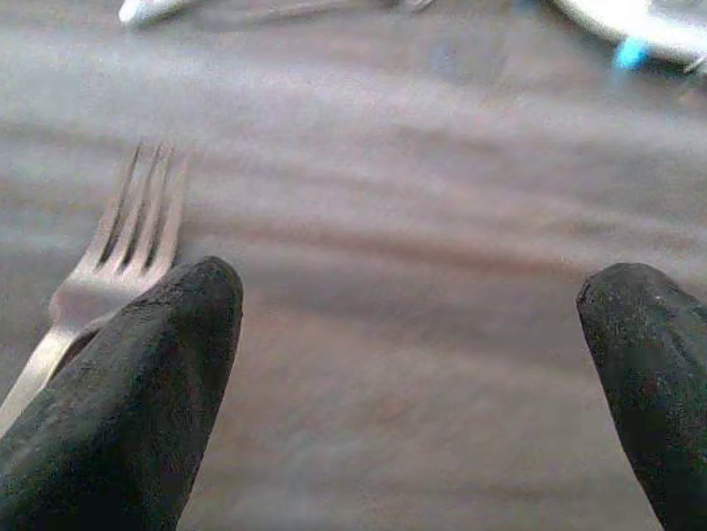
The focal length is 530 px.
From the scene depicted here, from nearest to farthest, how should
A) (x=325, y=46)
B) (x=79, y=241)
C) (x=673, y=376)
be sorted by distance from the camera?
1. (x=673, y=376)
2. (x=79, y=241)
3. (x=325, y=46)

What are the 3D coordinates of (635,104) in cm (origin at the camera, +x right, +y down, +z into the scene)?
(11.9, -6.8, 21.5)

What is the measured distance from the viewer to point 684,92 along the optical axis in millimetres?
227

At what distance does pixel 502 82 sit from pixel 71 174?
16.7cm

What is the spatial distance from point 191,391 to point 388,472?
1.78 inches

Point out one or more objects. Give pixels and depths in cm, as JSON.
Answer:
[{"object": "fork", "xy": [122, 245], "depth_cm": 13.3}]

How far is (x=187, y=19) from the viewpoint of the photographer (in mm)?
243

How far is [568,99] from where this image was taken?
0.212 m

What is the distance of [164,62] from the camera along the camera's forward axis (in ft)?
0.686

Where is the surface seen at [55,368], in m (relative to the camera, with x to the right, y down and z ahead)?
(-0.061, 0.021, 0.109)

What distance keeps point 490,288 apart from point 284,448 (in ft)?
0.215

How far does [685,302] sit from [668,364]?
0.012m

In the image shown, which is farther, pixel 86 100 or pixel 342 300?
pixel 86 100

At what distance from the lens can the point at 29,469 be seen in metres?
0.054

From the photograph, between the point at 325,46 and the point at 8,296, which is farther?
the point at 325,46

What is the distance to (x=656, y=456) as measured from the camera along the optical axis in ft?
0.236

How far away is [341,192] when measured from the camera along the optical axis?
0.508ft

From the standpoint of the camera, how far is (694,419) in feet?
0.211
